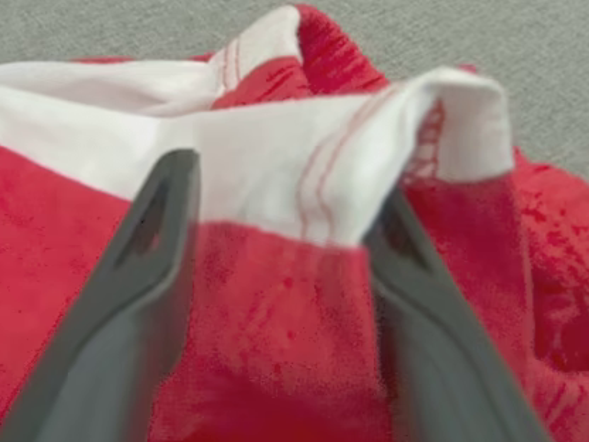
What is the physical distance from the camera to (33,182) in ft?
0.435

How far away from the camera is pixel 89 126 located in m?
0.141

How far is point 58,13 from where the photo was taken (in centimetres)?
22.5

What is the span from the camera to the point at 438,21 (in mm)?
250

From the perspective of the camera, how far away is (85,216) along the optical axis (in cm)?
13.0

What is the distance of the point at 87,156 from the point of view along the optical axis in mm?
137
